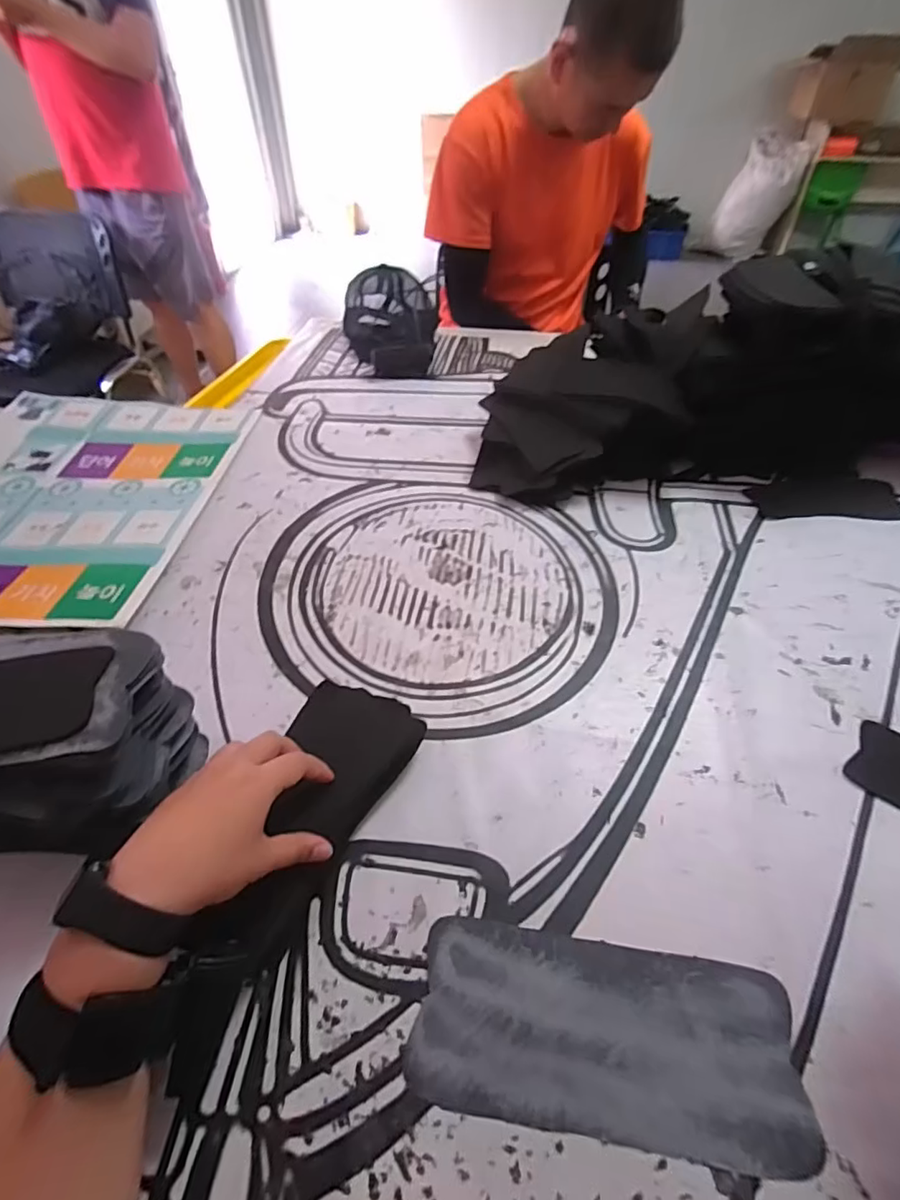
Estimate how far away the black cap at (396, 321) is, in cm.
97.7
